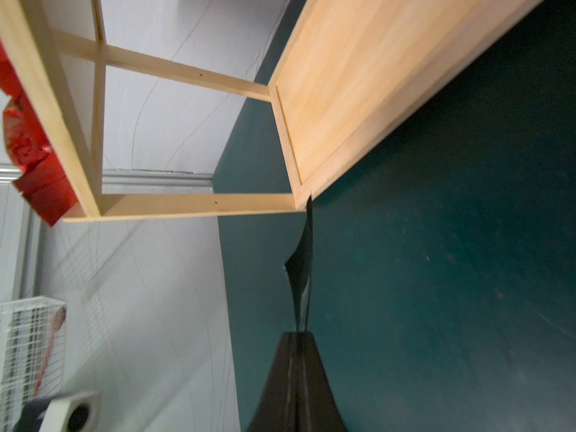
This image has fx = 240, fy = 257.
- Please tell me the depth of the spot at pixel (550, 105) as seen from the camera. Round it. Tell me briefly.
- Estimated at 12cm.
- how far away is the spot at pixel (413, 235) from the camera in this shot
Round it. Answer in a sentence.
- The camera is 19cm from the spot at pixel (413, 235).
- Range to the spot at pixel (378, 131)? Round it. Tell me briefly.
- Roughly 18cm from the viewpoint.
- Is the spot at pixel (99, 45) nearer the camera than the spot at pixel (102, 304), or is it the reverse? Tell me briefly.
- Looks like the spot at pixel (99, 45).
- distance from camera to the spot at pixel (328, 33)? Round it. Answer in a sentence.
- The camera is 24cm from the spot at pixel (328, 33).
- How much distance separates the camera from the spot at pixel (194, 376)? Round it. Answer in a sentence.
- The camera is 60cm from the spot at pixel (194, 376).
- Based on this photo, what's the distance between the spot at pixel (550, 105) and the spot at pixel (99, 45)? Round it. Tell me briefly.
- Around 34cm.
